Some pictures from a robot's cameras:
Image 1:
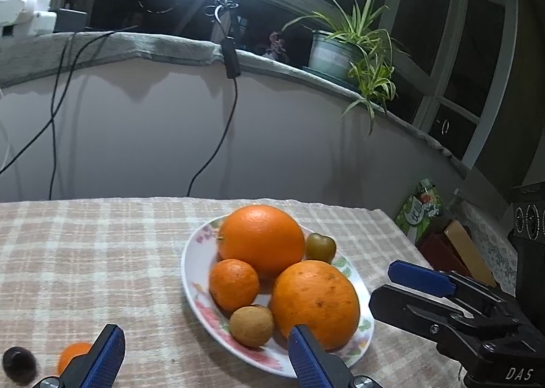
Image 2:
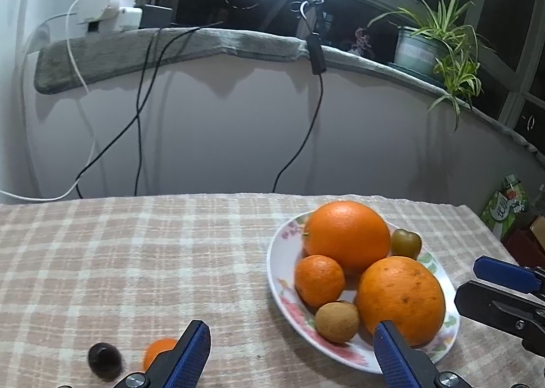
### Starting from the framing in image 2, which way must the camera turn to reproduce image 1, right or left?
right

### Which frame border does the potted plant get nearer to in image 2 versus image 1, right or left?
right

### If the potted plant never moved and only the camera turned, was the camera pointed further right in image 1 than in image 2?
yes

